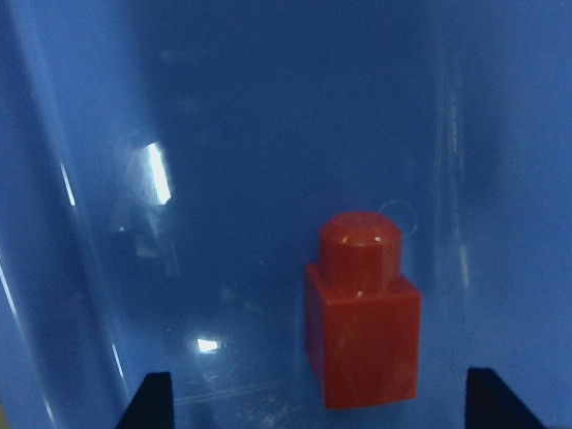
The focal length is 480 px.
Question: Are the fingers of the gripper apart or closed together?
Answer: Apart

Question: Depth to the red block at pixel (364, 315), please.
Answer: I'd estimate 15 cm.

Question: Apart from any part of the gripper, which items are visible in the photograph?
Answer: A red block, a red rounded piece and a blue container

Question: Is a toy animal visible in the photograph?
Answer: No

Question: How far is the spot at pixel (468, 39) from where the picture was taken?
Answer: That's 16 cm.

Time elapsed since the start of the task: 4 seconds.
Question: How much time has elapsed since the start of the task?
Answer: A total of 4 seconds has elapsed since the start of the task.

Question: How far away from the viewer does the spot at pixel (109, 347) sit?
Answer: The camera is 17 cm from the spot at pixel (109, 347).

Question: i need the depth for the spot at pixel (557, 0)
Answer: The spot at pixel (557, 0) sits about 16 cm away.

